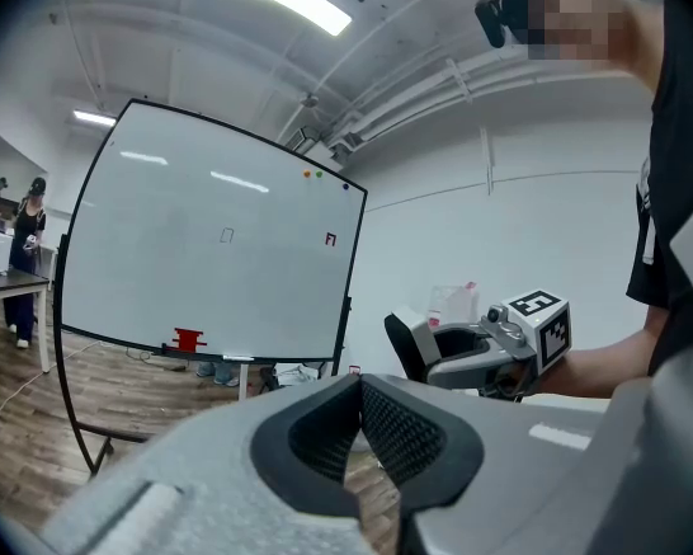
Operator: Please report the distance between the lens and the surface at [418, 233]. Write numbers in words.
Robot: one hundred sixty centimetres
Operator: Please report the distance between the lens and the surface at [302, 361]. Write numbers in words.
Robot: eighty-three centimetres
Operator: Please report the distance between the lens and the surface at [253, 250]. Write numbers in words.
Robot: seventy-one centimetres
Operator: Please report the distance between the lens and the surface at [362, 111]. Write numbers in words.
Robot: one hundred eighty-three centimetres
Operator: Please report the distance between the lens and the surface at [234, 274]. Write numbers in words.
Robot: sixty-seven centimetres
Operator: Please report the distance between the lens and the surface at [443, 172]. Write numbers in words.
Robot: one hundred fifty centimetres
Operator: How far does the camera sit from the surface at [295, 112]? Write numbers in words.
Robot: one hundred eighty-one centimetres
